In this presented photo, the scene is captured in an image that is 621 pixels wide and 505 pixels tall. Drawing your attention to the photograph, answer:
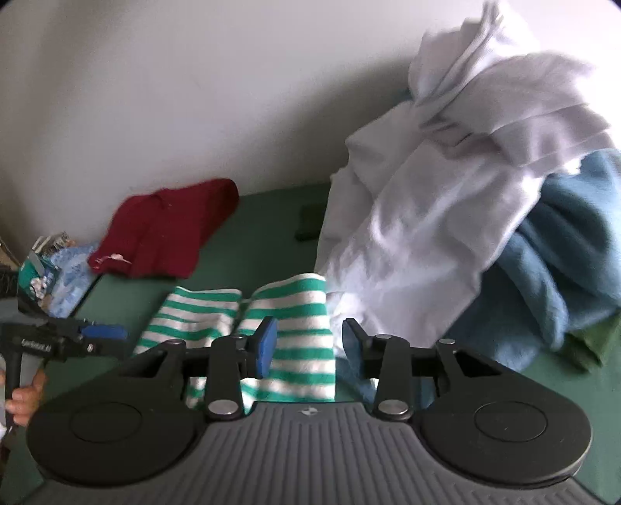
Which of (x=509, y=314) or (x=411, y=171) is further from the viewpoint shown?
(x=411, y=171)

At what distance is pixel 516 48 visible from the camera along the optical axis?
0.412ft

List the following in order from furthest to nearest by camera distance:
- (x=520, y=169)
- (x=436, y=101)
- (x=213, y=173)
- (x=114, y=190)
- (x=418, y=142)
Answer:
(x=114, y=190)
(x=213, y=173)
(x=418, y=142)
(x=436, y=101)
(x=520, y=169)

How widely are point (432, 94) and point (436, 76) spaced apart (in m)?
0.01

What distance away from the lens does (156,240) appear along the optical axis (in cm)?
37.4

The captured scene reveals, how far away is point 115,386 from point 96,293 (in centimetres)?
52.2

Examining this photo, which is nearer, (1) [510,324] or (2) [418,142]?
(1) [510,324]

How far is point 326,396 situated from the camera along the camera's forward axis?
19.0cm

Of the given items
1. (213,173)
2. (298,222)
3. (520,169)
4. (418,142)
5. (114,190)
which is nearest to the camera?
(520,169)

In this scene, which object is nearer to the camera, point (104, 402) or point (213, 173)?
point (104, 402)

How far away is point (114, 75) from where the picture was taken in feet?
1.21

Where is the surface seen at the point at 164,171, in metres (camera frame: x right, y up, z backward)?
(-0.293, 0.170, -0.512)

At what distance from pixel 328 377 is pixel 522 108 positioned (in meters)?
0.22

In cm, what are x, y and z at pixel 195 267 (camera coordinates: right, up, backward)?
(-16.3, -1.6, -38.9)

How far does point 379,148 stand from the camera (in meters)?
0.26

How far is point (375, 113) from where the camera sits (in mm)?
358

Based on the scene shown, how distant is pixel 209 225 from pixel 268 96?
0.21 m

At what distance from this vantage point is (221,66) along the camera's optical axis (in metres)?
0.35

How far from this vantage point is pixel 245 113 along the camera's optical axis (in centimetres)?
40.0

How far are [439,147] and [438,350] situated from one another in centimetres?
16.2

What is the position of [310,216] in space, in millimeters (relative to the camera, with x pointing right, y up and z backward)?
(1, 52, -383)

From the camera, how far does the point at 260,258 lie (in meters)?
0.36

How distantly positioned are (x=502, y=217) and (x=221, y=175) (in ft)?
1.51
